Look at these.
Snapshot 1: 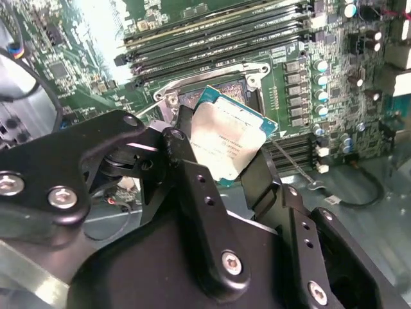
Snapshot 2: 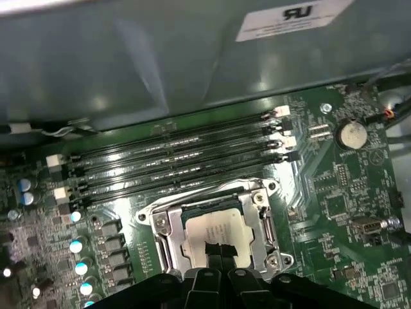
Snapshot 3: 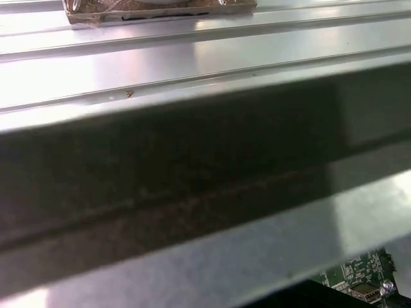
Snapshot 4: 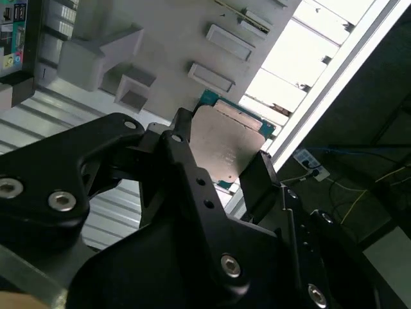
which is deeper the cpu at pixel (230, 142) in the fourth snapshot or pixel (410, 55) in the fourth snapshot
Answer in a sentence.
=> Between the cpu at pixel (230, 142) in the fourth snapshot and pixel (410, 55) in the fourth snapshot, the one lying at greater depth is pixel (410, 55) in the fourth snapshot.
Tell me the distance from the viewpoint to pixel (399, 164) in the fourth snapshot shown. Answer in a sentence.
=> Along the camera's viewing axis, pixel (399, 164) in the fourth snapshot shown is 128.4 centimeters out.
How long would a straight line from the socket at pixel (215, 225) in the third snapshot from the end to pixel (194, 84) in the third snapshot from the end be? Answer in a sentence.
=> Measured in 3D, the distance from the socket at pixel (215, 225) in the third snapshot from the end to pixel (194, 84) in the third snapshot from the end is 9.9 centimeters.
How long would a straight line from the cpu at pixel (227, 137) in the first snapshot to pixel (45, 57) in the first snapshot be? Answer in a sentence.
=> A string stretched from the cpu at pixel (227, 137) in the first snapshot to pixel (45, 57) in the first snapshot would measure 17.3 centimeters.
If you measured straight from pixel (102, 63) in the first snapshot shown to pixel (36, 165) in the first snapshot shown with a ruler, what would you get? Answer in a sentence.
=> The distance separating pixel (102, 63) in the first snapshot shown and pixel (36, 165) in the first snapshot shown is roughly 16.9 centimeters.
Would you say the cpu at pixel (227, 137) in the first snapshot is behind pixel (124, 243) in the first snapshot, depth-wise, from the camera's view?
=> Yes.
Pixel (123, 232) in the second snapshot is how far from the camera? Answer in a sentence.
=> The camera depth at pixel (123, 232) in the second snapshot is 17.7 centimeters.
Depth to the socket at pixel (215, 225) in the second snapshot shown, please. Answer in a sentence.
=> Relative to the camera, the socket at pixel (215, 225) in the second snapshot shown sits at a depth of 17.5 centimeters.
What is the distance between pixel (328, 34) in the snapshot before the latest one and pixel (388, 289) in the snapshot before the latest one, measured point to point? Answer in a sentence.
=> Measured point to point, pixel (328, 34) in the snapshot before the latest one and pixel (388, 289) in the snapshot before the latest one are 22.3 centimeters apart.
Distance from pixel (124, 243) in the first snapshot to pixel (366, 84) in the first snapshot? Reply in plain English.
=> Straight-line distance, pixel (366, 84) in the first snapshot to pixel (124, 243) in the first snapshot: 24.0 centimeters.
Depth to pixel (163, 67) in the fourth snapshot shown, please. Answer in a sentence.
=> Pixel (163, 67) in the fourth snapshot shown sits 31.5 centimeters from the camera.
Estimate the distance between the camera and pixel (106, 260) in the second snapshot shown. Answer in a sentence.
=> The distance between the lens and pixel (106, 260) in the second snapshot shown is 17.6 centimeters.
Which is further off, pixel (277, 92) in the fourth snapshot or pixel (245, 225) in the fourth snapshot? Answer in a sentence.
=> Seen from the camera, of pixel (277, 92) in the fourth snapshot and pixel (245, 225) in the fourth snapshot the further one is pixel (277, 92) in the fourth snapshot.
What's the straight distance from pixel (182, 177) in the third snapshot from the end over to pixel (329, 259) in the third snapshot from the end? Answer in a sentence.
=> Measured point to point, pixel (182, 177) in the third snapshot from the end and pixel (329, 259) in the third snapshot from the end are 12.7 centimeters apart.
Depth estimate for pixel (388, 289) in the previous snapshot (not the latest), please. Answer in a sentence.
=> Looking through the camera, pixel (388, 289) in the previous snapshot (not the latest) is about 19.7 centimeters away.
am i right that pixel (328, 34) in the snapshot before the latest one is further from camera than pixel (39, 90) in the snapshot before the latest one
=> Yes.
